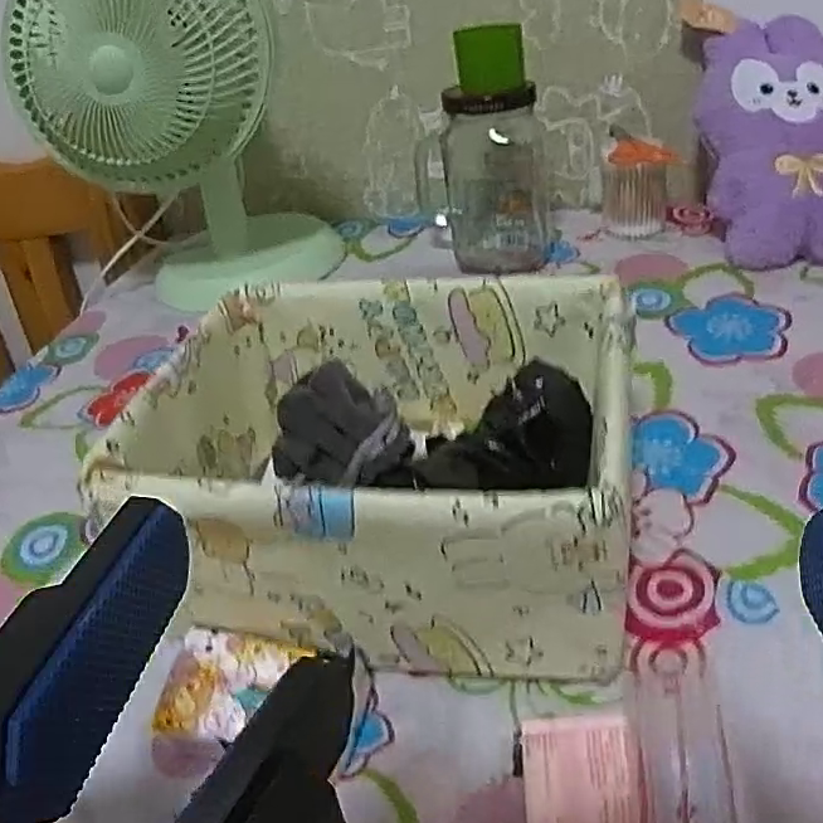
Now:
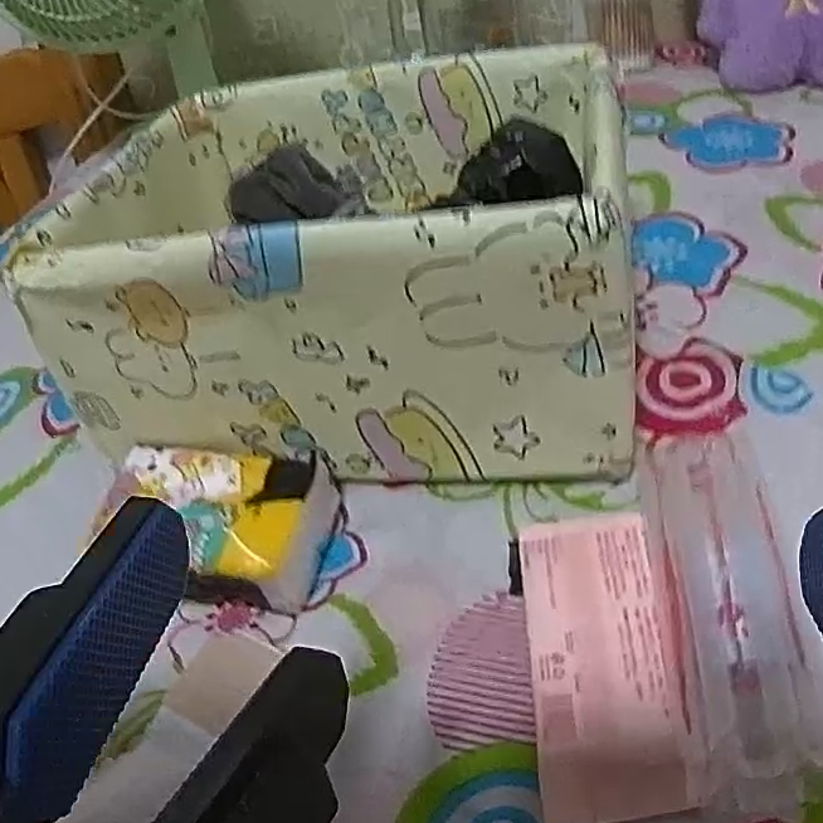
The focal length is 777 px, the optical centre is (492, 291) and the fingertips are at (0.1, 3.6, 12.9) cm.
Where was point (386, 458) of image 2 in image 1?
[413, 657]
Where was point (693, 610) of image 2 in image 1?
[658, 805]
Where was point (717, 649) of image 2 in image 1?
out of view
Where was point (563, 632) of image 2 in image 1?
[554, 815]
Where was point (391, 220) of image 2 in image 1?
[431, 487]
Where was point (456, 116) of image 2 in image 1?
[481, 333]
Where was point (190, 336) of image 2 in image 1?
[251, 557]
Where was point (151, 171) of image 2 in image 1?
[201, 368]
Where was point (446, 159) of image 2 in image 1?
[469, 368]
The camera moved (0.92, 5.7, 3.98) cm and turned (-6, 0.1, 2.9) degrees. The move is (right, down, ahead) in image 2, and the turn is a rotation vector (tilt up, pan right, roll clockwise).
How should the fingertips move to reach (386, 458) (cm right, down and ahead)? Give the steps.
Same point in image 1: (413, 657)
Lens distortion: too large to triangulate
Depth ≈ 23.7 cm
Right of the camera = (x - centre x) · depth / focal length = (386 - 492) · 23.7 / 777 = -3.2 cm
Down from the camera = (y - centre y) · depth / focal length = (458 - 291) · 23.7 / 777 = 5.1 cm
From the fingertips = (right, down, depth) - fingertips = (-3.2, 5.1, 23.7) - (0.1, 3.6, 12.9) = (-3.3, 1.5, 10.8) cm
Is that point where the fingertips would close? no
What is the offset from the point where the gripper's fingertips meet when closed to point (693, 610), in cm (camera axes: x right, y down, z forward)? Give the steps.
Same point in image 1: (658, 805)
Lens distortion: too large to triangulate
Depth ≈ 18.3 cm
Right of the camera ≈ 5.2 cm
Down from the camera ≈ 8.2 cm
From the fingertips = (right, down, depth) - fingertips = (5.2, 8.2, 18.3) - (0.1, 3.6, 12.9) = (5.1, 4.6, 5.4) cm
Is that point where the fingertips would close? no
